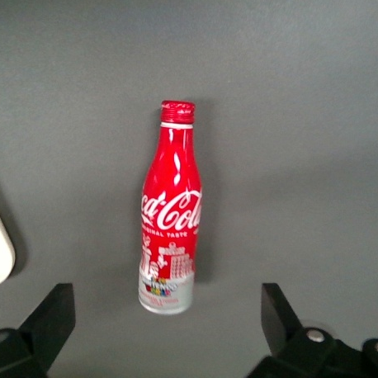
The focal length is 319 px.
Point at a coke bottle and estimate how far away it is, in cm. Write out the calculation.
Pixel: (171, 207)
Endpoints: (167, 314), (175, 100)
Apparent size = √((175 - 167)² + (314 - 100)²) = 214 px
Physical size ≈ 18.5 cm
Distance = focal length · physical size / apparent size = 319 · 18.5 / 214 = 27.6 cm
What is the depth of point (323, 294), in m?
0.33
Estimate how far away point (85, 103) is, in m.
0.28
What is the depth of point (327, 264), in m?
0.32
